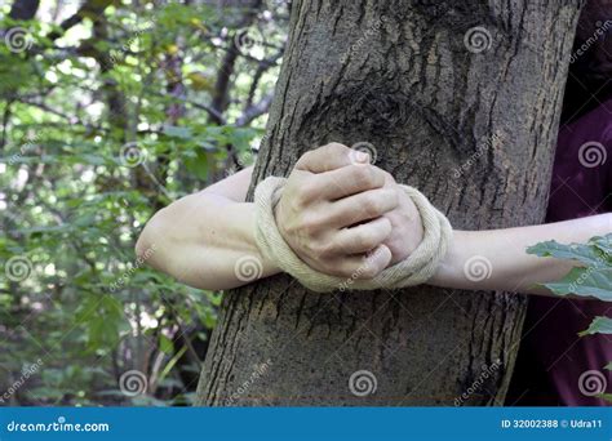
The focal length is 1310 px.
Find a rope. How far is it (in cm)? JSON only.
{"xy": [327, 283], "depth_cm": 132.8}
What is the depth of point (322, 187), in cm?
129.2
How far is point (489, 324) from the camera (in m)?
1.412
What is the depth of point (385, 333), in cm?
137.5
